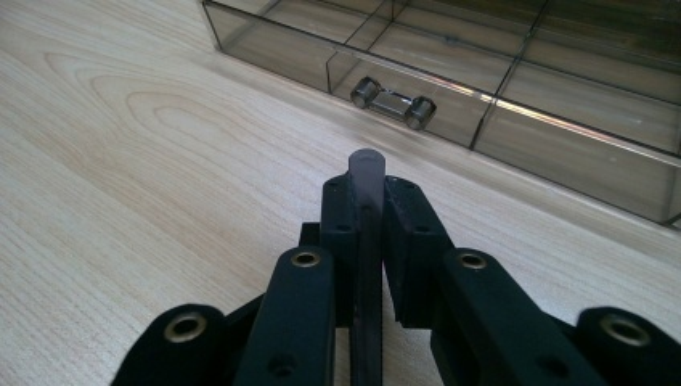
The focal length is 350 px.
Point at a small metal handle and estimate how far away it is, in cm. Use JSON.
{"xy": [405, 108], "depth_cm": 14.3}
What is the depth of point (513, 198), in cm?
13.4
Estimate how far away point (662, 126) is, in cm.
15.0
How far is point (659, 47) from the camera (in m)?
0.176
